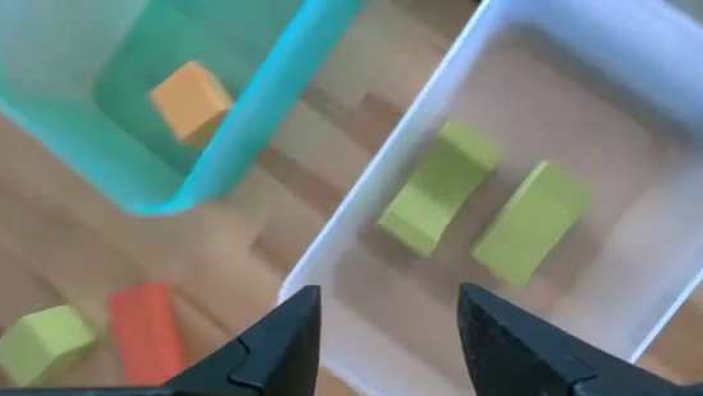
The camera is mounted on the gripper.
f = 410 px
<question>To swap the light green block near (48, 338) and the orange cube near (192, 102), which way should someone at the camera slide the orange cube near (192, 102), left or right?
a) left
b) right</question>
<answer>a)</answer>
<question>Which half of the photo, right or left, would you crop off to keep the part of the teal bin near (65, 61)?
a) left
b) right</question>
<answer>b)</answer>
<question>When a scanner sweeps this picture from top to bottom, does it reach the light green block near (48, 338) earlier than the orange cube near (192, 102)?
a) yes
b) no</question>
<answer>b)</answer>
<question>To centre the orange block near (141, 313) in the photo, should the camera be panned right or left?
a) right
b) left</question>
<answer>b)</answer>
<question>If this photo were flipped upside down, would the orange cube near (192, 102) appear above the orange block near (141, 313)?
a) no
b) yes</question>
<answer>a)</answer>
